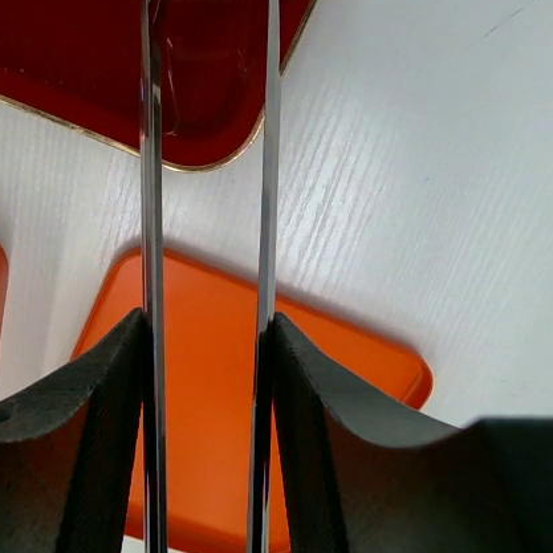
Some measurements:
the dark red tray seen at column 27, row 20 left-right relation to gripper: left
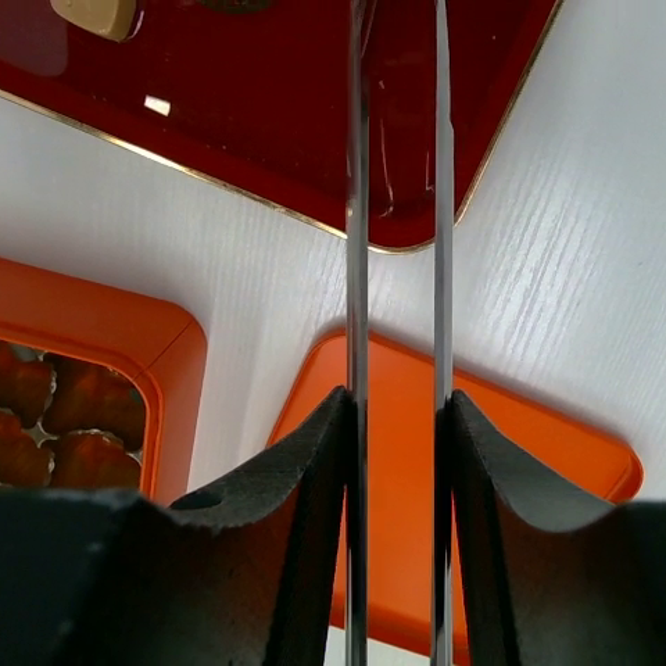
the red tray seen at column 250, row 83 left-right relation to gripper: left
